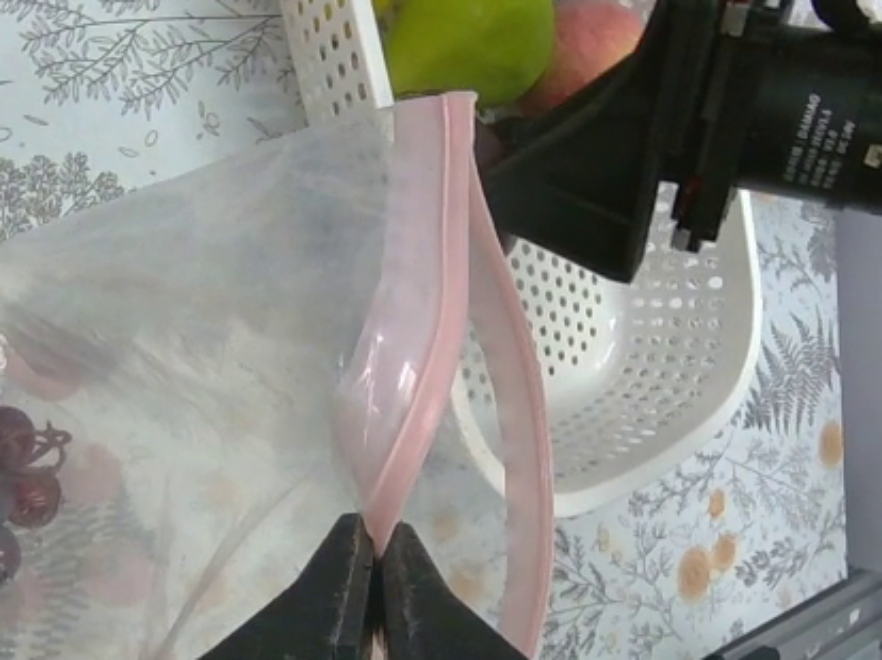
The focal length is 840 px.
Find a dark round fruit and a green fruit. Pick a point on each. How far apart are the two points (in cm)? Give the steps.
Dark round fruit: pixel (39, 492), depth ≈ 32.1 cm
Green fruit: pixel (474, 18), depth ≈ 36.5 cm
Difference in the image plane ≈ 26.8 cm
Depth difference = 36.5 − 32.1 = 4.4 cm
Straight-line distance = √(difference in the image plane² + depth difference²) = √(26.8² + 4.4²) = 27.2 cm
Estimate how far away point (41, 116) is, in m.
0.32
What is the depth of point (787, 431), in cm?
66.1
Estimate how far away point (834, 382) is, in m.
0.70
